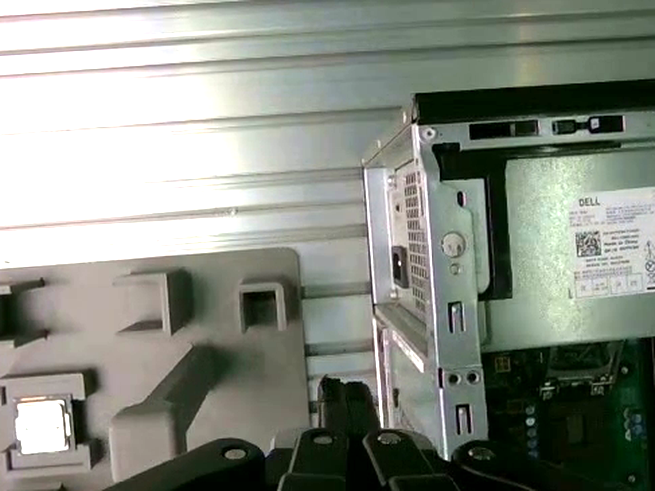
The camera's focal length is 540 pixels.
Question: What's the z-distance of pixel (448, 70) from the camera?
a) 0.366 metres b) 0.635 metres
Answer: a)

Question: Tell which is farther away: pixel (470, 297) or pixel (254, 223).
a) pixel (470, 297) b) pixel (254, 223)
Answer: b)

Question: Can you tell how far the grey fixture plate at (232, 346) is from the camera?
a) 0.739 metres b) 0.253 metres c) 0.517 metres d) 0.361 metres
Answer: d)

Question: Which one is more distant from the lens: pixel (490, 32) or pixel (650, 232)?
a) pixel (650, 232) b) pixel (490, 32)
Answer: b)

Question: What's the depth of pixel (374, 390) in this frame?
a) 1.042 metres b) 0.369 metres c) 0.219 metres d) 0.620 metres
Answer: b)

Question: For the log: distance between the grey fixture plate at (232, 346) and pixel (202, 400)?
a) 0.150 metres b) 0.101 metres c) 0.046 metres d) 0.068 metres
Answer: c)

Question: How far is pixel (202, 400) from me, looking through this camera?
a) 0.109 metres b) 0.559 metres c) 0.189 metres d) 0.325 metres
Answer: d)

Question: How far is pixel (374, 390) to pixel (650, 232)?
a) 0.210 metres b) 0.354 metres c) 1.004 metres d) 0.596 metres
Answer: a)

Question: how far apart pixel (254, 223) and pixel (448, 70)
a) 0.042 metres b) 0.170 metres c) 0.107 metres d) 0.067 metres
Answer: b)

